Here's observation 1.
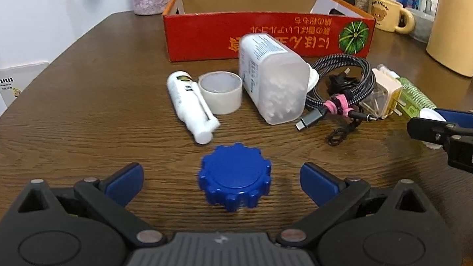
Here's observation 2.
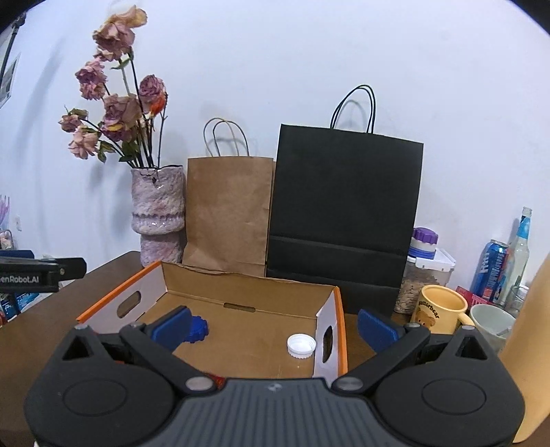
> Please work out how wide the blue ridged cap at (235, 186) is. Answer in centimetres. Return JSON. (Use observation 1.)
{"estimate_cm": 5.1}
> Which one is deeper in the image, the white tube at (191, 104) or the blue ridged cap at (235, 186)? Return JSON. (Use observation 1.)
{"estimate": "white tube"}
